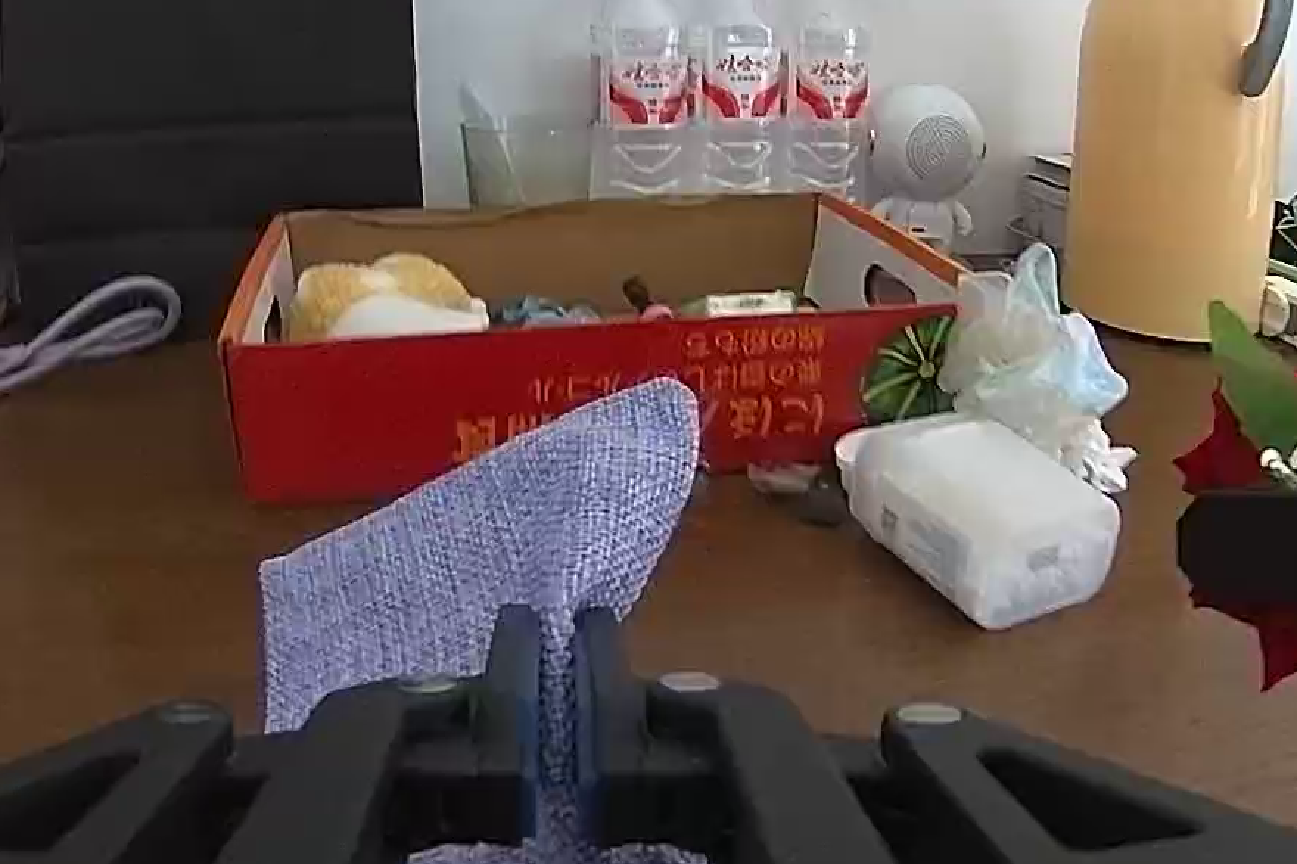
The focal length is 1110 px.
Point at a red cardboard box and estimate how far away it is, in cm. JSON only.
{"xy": [329, 416], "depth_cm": 42.0}
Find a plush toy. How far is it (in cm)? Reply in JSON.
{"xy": [395, 297], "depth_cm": 52.7}
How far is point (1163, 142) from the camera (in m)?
0.571
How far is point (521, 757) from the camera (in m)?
0.097
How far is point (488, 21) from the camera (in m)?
0.711
